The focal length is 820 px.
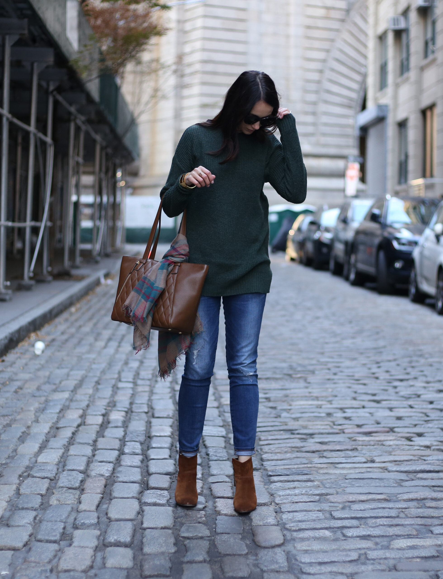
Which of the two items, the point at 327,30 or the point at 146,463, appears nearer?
the point at 146,463

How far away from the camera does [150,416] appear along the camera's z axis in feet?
16.9

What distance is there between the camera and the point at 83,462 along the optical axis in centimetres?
412

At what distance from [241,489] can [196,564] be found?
58 centimetres

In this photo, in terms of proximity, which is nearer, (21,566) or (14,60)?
(21,566)

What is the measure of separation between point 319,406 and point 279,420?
1.64ft

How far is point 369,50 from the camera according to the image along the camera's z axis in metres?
32.5

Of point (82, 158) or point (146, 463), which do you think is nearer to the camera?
point (146, 463)

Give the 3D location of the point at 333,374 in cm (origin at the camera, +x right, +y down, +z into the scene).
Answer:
(91, 69, 668)

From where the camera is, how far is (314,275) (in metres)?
19.2

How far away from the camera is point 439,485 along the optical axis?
3.85m

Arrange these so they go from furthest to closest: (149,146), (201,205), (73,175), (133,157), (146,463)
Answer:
1. (149,146)
2. (133,157)
3. (73,175)
4. (146,463)
5. (201,205)

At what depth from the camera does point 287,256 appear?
2686 centimetres

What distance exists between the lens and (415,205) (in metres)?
14.6

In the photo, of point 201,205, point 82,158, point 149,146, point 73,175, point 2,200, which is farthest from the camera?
point 149,146

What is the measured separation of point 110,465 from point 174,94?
132 feet

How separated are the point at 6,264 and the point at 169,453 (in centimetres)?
1394

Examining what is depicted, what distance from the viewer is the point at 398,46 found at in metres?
28.7

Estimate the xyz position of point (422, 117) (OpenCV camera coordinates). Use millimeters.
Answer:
(6458, -5519, 26188)

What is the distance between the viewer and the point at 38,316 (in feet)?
28.6

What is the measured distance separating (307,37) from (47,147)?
3430cm

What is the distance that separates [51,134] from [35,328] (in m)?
5.71

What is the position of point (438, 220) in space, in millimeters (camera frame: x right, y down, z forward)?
(3051, -970, 11508)
